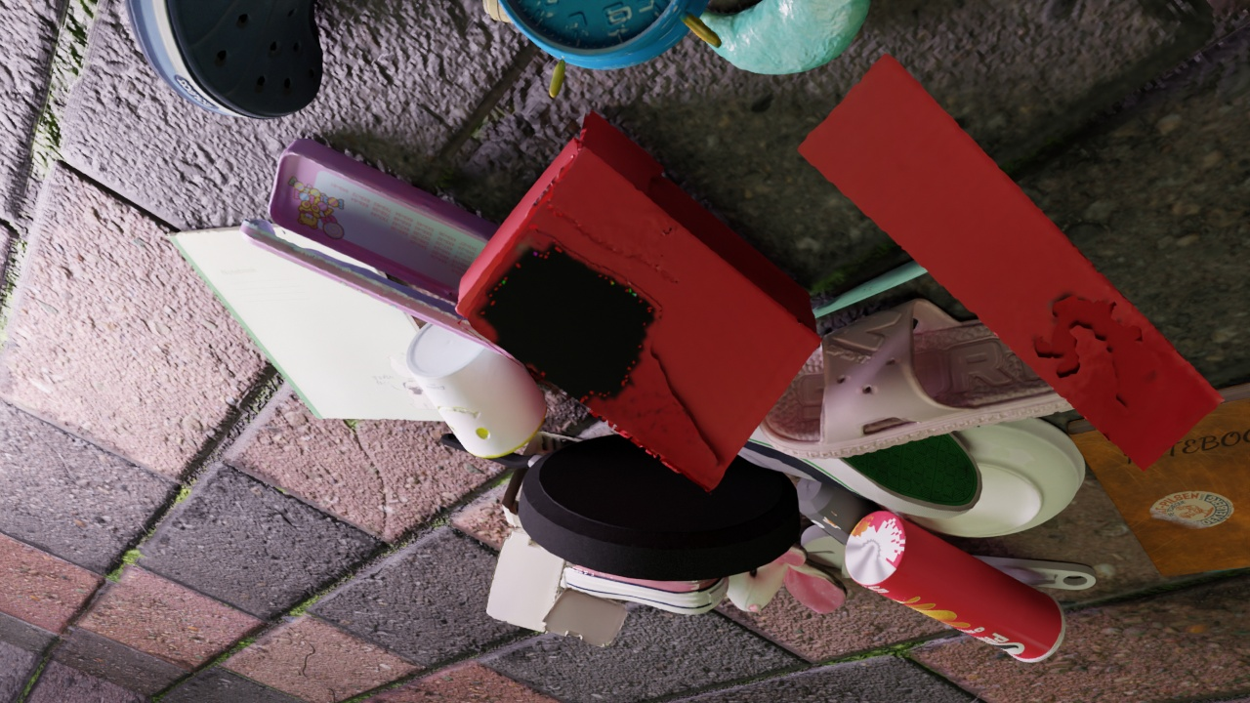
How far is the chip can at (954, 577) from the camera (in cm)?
81.2
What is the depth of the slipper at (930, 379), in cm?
61.6
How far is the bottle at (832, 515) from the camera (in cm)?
82.2
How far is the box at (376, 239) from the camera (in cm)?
65.9
